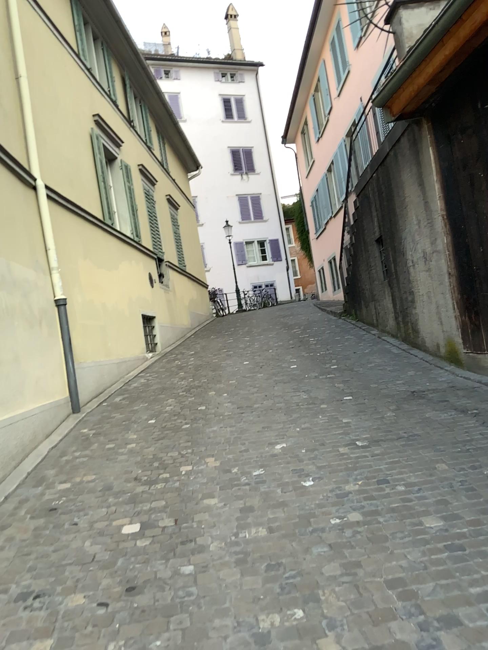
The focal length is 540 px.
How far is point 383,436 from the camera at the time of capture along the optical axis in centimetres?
439

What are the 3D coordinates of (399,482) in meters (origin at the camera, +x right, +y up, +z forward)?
(0.98, -1.01, 3.44)

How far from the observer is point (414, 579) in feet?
7.81

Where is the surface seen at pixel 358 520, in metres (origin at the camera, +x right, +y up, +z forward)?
(0.62, -1.09, 2.99)

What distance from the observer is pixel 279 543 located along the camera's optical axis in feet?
9.34

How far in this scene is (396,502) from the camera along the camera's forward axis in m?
3.15

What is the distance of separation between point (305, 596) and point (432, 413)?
2925mm

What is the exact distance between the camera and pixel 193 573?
2.65m

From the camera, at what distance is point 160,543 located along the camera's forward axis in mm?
3010

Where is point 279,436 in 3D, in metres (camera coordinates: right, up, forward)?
(0.30, -0.99, 4.72)

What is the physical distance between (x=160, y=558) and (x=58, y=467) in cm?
200

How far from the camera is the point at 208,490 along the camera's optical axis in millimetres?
3693

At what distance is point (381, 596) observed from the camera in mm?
2279

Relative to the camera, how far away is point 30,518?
3.57 meters

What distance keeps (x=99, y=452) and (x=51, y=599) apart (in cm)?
227
